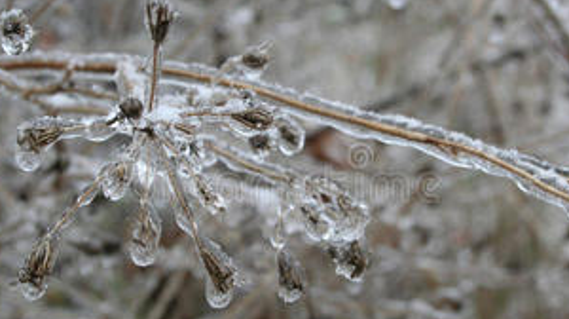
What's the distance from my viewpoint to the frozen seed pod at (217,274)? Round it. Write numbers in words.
Seventeen centimetres
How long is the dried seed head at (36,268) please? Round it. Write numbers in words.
One centimetre
